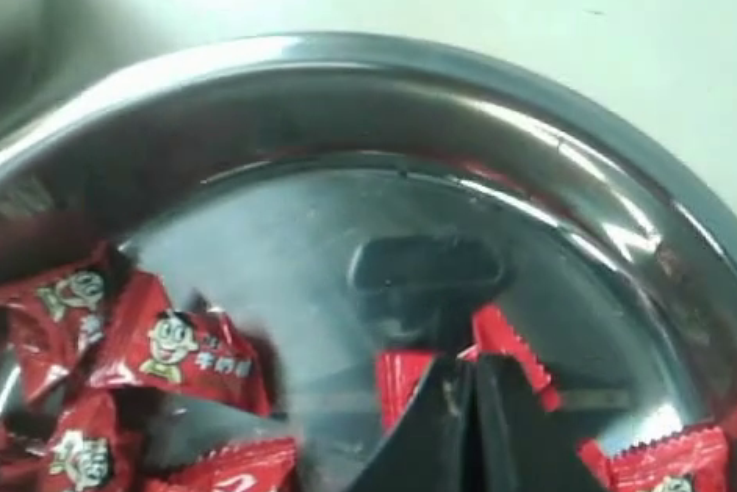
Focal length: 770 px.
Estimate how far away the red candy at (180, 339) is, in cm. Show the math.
True size ≈ 3.3 cm
Edges: (111, 328), (254, 352)
Apparent size = √((254 - 111)² + (352 - 328)²) = 145 px
Distance = focal length · true size / apparent size = 770 · 3.3 / 145 = 17.5 cm
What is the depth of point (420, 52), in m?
0.17
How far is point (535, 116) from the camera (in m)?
0.17
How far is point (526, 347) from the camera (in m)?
0.20
